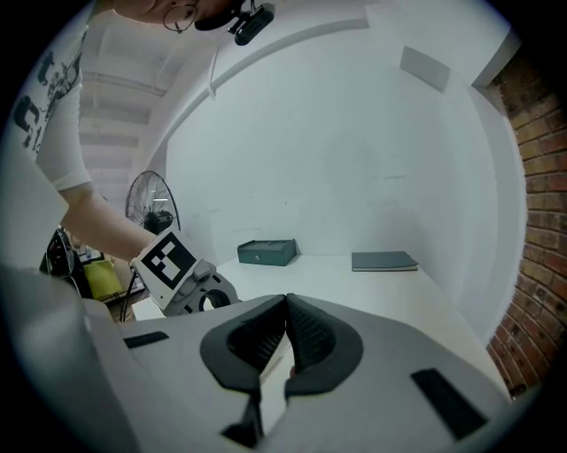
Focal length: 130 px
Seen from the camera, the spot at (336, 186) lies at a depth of 536 millimetres.
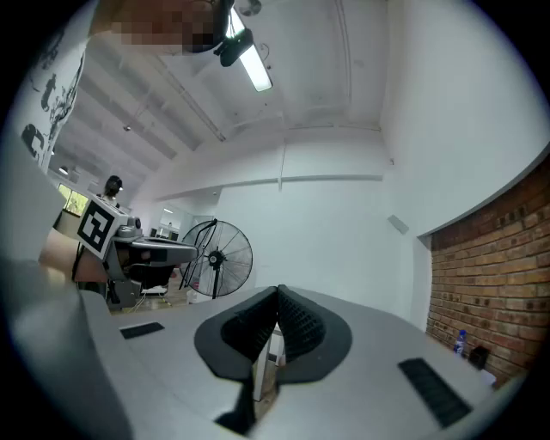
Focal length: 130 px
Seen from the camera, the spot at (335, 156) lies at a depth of 1562 millimetres.
